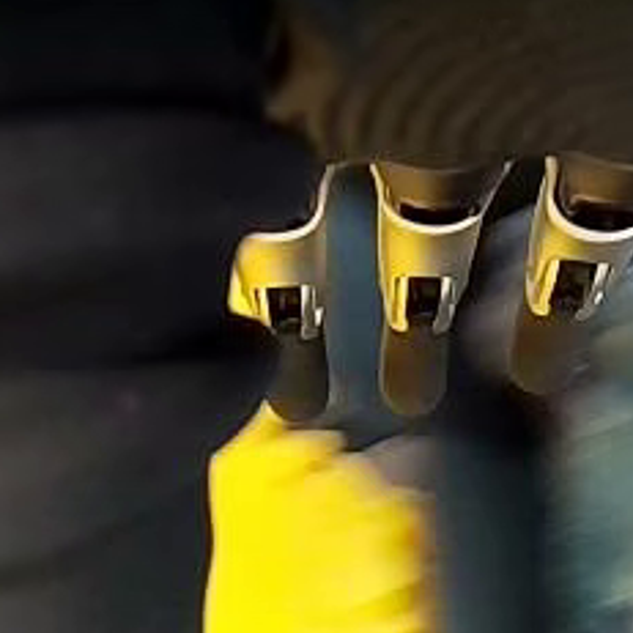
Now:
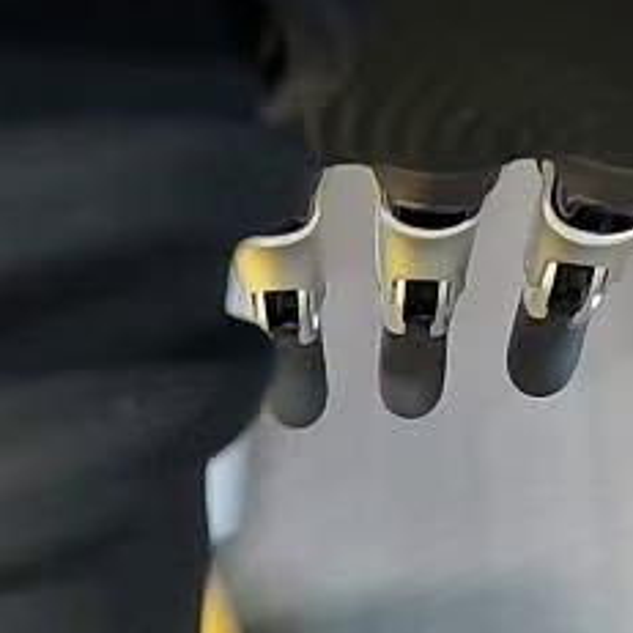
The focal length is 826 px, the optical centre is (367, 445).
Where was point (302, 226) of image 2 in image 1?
on the gripper
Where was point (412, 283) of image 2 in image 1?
on the gripper
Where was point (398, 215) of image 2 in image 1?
on the gripper
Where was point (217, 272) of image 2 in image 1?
on the gripper
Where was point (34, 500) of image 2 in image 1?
on the gripper
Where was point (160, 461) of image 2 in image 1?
on the gripper
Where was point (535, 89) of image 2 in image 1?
on the gripper
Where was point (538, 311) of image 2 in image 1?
on the gripper
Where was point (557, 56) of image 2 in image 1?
on the gripper
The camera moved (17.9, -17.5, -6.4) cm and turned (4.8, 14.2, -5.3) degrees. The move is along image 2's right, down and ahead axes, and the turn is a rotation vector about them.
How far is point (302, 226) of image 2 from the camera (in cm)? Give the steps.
Match in image 1: it moves with the camera, so can't triangulate
Estimated depth: about 14.5 cm
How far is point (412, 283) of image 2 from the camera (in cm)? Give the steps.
Match in image 1: it moves with the camera, so can't triangulate
Estimated depth: about 15.5 cm
